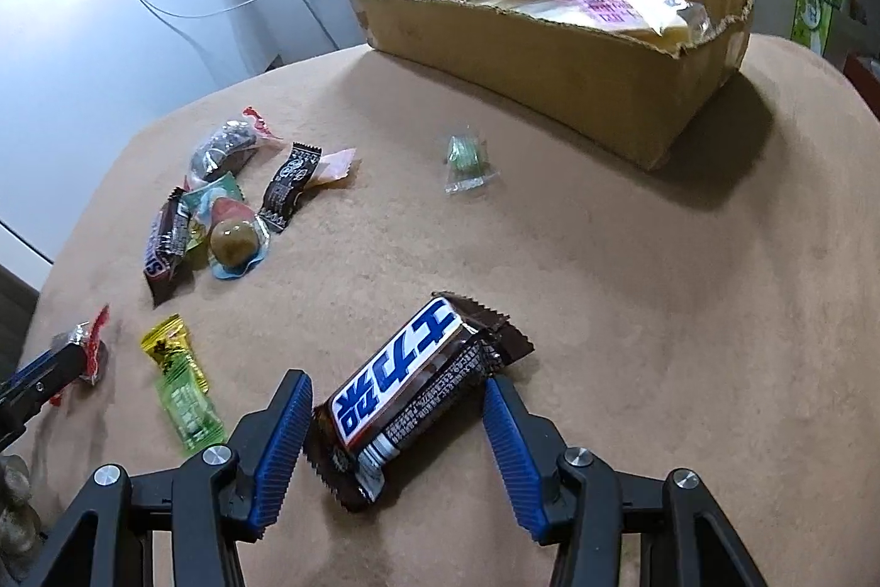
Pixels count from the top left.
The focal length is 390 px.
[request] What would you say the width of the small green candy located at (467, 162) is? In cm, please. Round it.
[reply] 2 cm
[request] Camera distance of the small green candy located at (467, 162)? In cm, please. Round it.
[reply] 17 cm
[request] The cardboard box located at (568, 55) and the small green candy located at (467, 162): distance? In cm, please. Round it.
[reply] 7 cm
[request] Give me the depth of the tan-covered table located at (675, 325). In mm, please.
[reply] 112 mm
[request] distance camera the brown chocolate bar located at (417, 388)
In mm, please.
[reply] 112 mm
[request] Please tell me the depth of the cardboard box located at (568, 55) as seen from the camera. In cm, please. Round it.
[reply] 13 cm
